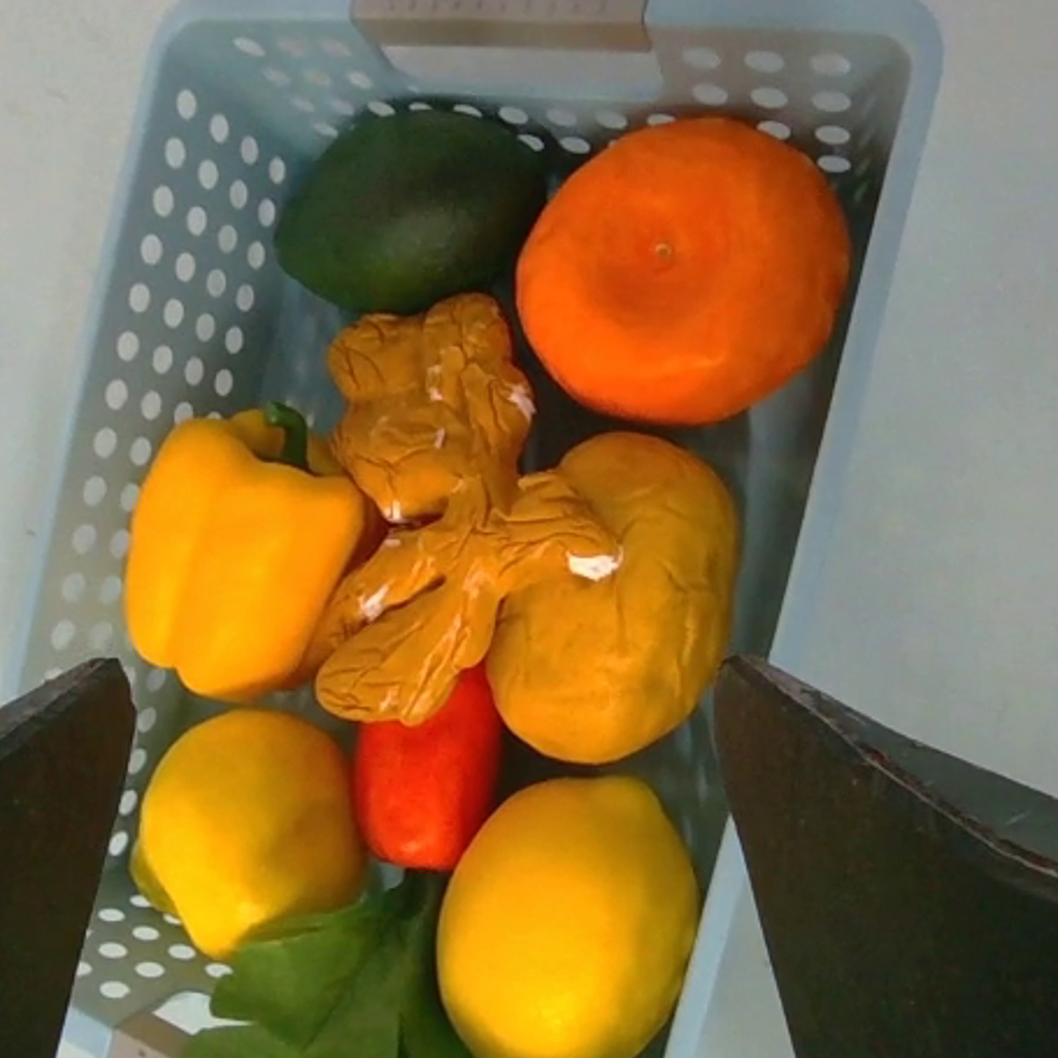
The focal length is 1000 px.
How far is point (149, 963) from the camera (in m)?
0.301
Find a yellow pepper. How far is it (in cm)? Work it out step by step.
Position in the image: (247, 529)
Endpoints: (182, 679), (297, 412)
Size in the image = √((297 - 182)² + (679 - 412)²) = 291 px
True size ≈ 8.6 cm
Distance = focal length × true size / size in the image = 1000 × 8.6 / 291 = 29.6 cm
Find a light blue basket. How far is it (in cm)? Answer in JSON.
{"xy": [268, 68], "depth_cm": 29.2}
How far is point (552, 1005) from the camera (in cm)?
24.3
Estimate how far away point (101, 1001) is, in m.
0.277
